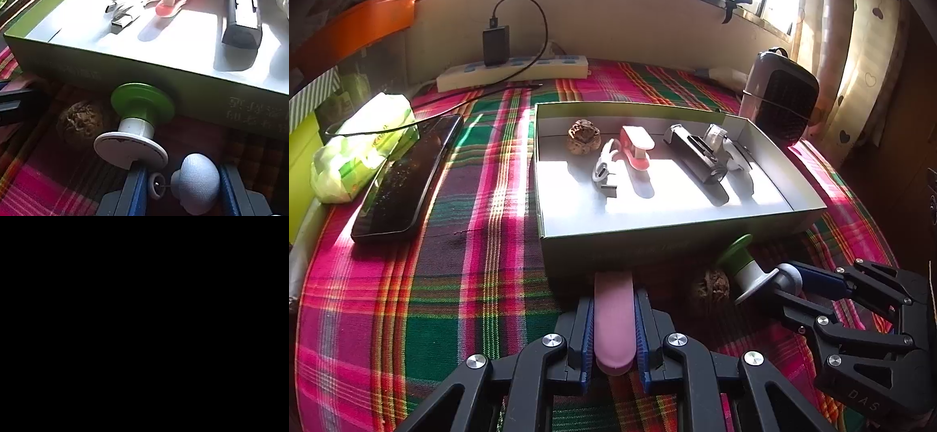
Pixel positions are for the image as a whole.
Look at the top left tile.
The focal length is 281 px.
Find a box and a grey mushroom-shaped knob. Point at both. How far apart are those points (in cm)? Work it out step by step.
Box: at (274, 117), depth ~ 12.7 cm
Grey mushroom-shaped knob: at (199, 185), depth ~ 10.4 cm
Gap across the image ~ 4.5 cm
Depth gap = 12.7 - 10.4 = 2.3 cm
Distance = sqrt(gap across the image**2 + depth gap**2) = sqrt(4.5**2 + 2.3**2) = 5.1 cm
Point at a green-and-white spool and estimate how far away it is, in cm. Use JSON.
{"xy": [141, 117], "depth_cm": 12.7}
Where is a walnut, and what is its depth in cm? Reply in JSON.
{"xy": [80, 122], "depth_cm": 13.0}
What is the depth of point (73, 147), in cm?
14.7
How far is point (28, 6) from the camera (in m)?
0.262
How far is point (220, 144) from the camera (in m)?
0.143
